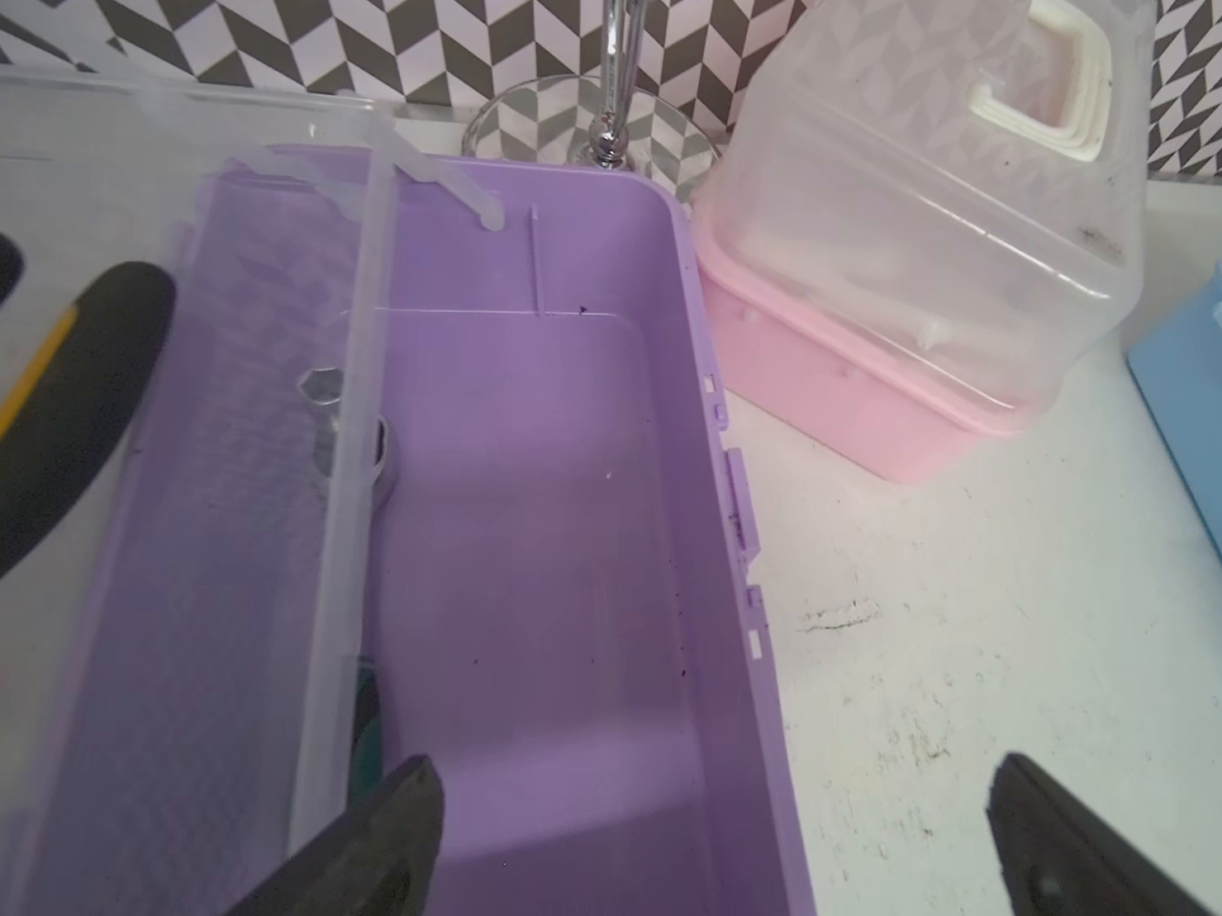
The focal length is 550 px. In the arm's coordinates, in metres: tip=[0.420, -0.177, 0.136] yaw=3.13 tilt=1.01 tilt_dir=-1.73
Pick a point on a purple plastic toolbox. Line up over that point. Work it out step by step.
Purple plastic toolbox: at (570, 642)
Going straight down, the gripper lands at: (601, 772)
Gap right in the image ≈ -0.014 m
Gap up in the image ≈ 0.040 m
Image right, in the arm's axes = (cos(yaw), sin(yaw)) = (cos(3.13), sin(3.13)) = (-1.000, 0.012)
Image up, in the arm's axes = (-sin(yaw), cos(yaw)) = (-0.012, -1.000)
Move = gap right × image right + gap up × image up = -0.014 × (-1.000, 0.012) + 0.040 × (-0.012, -1.000) = (0.014, -0.040) m
Target = tip + move = (0.420, -0.177) + (0.014, -0.040) = (0.434, -0.217) m
Length of the move = √(0.014² + (-0.040)²) = 0.042 m
Already lined up (within 0.02 m)? 0.042 ≥ 0.02, so no
